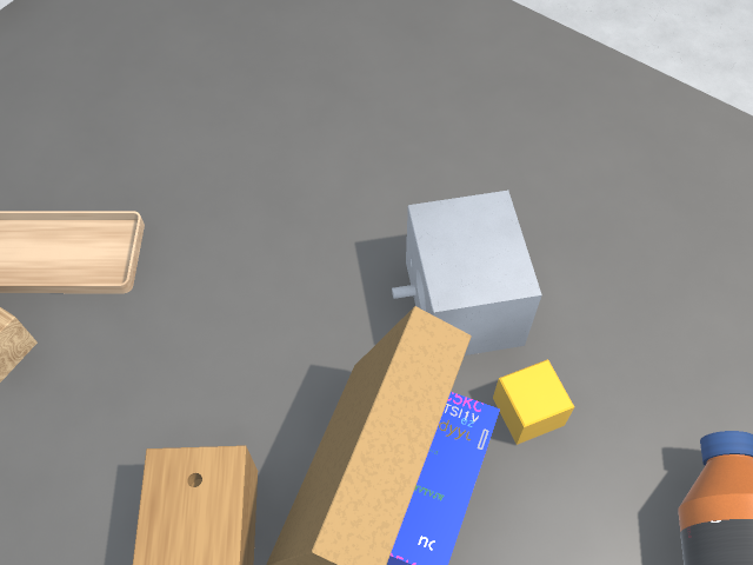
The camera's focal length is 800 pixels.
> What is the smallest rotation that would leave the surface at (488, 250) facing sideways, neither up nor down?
90°.
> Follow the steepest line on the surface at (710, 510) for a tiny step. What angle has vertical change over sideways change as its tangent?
49°.
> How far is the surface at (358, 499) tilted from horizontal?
20°.
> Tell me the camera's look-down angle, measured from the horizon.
60°.
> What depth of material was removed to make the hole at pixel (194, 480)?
1.1 centimetres.
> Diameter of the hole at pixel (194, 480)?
0.8 centimetres.
